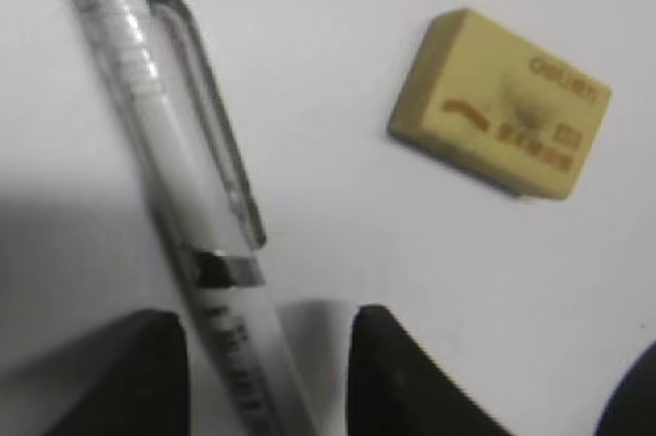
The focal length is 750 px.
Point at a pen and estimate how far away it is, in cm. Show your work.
Pixel: (186, 168)
Edges: (147, 194), (241, 159)
Apparent size = √((241 − 147)² + (194 − 159)²) = 100 px
Actual size ≈ 1.5 cm
Distance = focal length × actual size ÷ apparent size = 750 × 1.5 ÷ 100 = 11.2 cm
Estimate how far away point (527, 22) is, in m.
0.125
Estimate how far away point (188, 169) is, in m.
0.114
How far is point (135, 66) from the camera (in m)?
0.110
